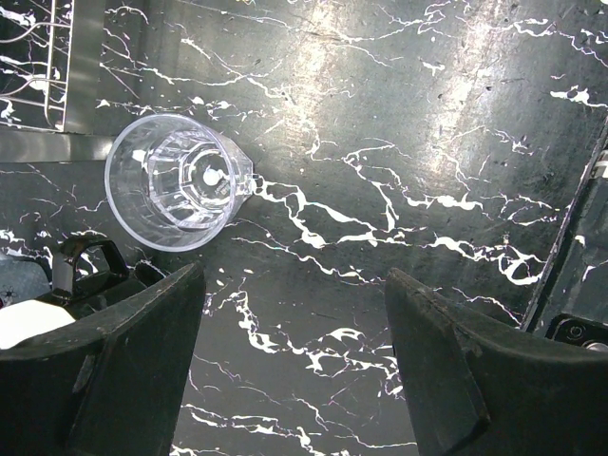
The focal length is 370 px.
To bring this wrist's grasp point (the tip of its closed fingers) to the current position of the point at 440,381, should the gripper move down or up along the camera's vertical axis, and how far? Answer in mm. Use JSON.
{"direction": "down", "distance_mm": 18}

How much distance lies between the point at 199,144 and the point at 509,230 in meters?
0.257

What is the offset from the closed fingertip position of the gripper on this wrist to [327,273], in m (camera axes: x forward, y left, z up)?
(0.167, -0.027, -0.017)

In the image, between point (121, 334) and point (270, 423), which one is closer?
point (121, 334)

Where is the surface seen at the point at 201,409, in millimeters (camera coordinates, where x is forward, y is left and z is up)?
(357, 92, -173)

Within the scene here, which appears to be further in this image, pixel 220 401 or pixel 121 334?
pixel 220 401

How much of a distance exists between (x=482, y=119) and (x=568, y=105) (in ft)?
0.199

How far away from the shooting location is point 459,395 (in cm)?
7.9

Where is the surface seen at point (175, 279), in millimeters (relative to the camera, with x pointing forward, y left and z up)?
(126, 41, -17)

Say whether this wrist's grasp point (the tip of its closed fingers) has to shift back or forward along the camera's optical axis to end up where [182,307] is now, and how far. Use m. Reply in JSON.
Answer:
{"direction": "back", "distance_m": 0.026}

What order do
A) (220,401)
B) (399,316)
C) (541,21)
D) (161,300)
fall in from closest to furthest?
(161,300) < (399,316) < (541,21) < (220,401)

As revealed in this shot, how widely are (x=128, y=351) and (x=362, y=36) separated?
27.3 cm

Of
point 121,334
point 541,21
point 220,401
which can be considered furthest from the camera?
point 220,401

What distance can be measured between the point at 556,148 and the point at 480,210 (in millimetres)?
70

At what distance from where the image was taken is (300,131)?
0.296 metres

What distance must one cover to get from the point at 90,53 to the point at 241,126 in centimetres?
11.4

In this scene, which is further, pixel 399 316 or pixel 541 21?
pixel 541 21

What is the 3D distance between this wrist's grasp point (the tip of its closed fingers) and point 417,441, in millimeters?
70

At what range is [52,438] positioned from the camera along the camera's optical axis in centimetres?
6.4

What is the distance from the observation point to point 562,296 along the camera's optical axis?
0.300m

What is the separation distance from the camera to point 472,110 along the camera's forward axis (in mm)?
278

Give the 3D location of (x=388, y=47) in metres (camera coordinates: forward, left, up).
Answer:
(0.277, -0.068, 0.137)

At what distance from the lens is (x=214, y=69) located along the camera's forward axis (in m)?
0.295

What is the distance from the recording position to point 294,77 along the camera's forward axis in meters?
0.289

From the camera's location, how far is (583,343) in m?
0.300

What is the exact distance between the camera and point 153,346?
0.324 feet

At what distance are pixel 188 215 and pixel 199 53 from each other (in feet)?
0.422
